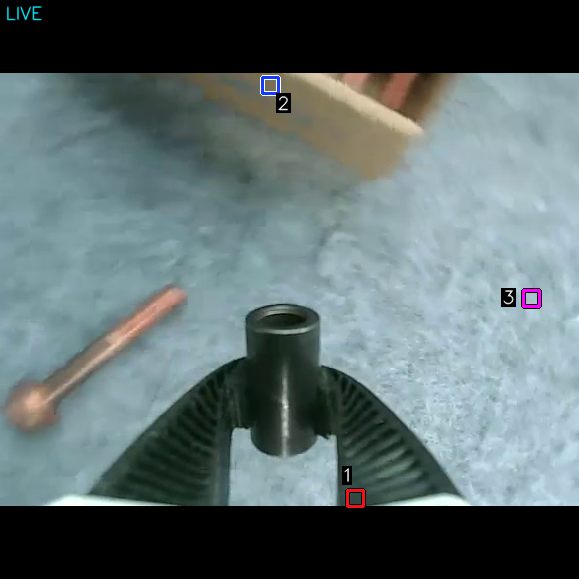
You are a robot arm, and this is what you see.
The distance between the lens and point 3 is 18.6 centimeters.
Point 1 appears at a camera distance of 8.0 centimeters.
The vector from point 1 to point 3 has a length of 14.4 centimeters.
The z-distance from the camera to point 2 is 15.0 centimeters.
